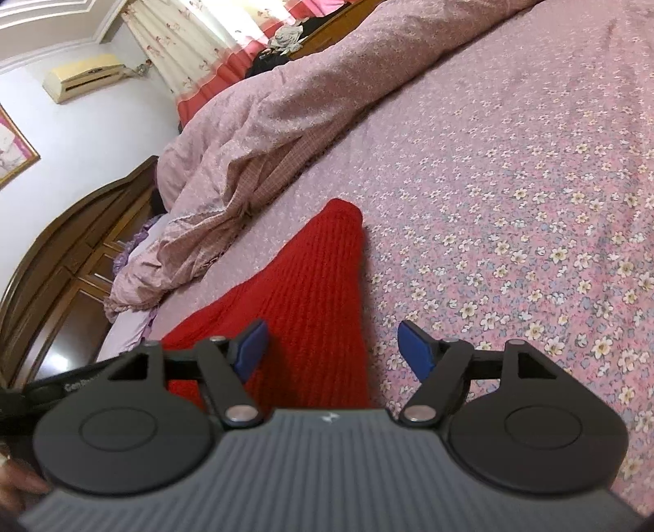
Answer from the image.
### distance from camera to the bare bedsheet at pixel <531, 204>?
Roughly 192 millimetres.

### Measure the spot at <552, 179> to the bare bedsheet at pixel <531, 204>, straight line.
My estimate is 30 millimetres.

### Compare the depth of the spot at <585, 276> and the spot at <395, 120>; which is closer to the camera?
Closer: the spot at <585, 276>

